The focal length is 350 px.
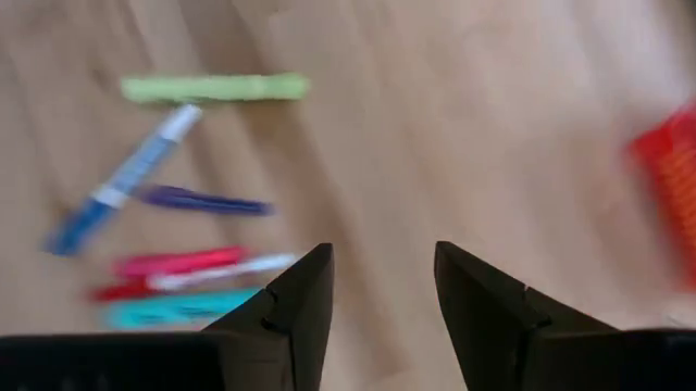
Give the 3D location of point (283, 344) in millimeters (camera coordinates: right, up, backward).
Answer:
(-11, -24, -56)

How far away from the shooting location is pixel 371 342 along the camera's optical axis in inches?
9.81

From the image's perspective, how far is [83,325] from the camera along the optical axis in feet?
0.788

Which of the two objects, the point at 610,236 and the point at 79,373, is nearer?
the point at 79,373

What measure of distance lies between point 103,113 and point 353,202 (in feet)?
0.624

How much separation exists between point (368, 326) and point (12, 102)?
0.977 ft

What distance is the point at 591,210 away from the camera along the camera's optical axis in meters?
0.263

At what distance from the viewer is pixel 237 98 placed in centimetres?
24.9

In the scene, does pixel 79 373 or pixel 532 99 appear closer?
pixel 79 373

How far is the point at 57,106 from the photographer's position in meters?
0.248

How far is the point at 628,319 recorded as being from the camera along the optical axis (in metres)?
0.259

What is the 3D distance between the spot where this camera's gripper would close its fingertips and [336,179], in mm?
150

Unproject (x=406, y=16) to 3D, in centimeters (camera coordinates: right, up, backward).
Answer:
(4.0, 13.5, -26.4)

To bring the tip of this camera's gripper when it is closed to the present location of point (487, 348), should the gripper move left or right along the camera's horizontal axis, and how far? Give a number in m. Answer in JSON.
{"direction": "right", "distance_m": 0.017}

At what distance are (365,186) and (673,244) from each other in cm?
23.6

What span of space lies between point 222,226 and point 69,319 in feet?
0.399

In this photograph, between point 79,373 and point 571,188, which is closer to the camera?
point 79,373

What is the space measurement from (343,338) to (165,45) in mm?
248

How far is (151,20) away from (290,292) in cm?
27.1

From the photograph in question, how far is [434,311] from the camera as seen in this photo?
0.253m

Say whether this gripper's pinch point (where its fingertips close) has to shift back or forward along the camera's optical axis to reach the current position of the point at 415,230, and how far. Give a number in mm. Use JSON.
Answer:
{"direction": "forward", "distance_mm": 146}

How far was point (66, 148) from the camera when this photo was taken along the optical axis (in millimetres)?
247

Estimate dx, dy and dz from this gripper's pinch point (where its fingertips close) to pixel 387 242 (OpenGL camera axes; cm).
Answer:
(1.4, -1.6, -14.5)

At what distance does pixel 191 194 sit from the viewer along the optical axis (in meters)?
0.244

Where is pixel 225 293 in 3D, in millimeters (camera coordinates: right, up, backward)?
(-86, -66, -235)
